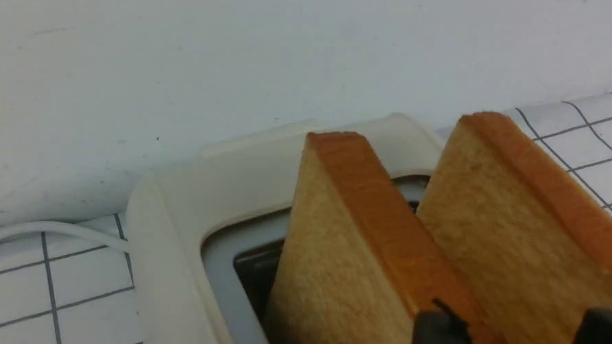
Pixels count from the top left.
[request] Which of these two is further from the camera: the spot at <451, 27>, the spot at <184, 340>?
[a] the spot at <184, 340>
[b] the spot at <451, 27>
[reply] [b] the spot at <451, 27>
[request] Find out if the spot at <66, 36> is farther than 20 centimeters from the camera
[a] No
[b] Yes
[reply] [b] Yes
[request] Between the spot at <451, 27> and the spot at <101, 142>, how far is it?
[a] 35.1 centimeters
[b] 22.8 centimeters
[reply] [b] 22.8 centimeters
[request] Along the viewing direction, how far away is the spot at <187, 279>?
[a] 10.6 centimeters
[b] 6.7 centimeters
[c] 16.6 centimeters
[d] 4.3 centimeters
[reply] [c] 16.6 centimeters
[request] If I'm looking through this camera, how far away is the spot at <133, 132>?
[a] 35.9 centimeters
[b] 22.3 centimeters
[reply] [a] 35.9 centimeters
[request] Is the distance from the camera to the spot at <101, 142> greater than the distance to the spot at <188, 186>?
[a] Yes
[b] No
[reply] [a] Yes
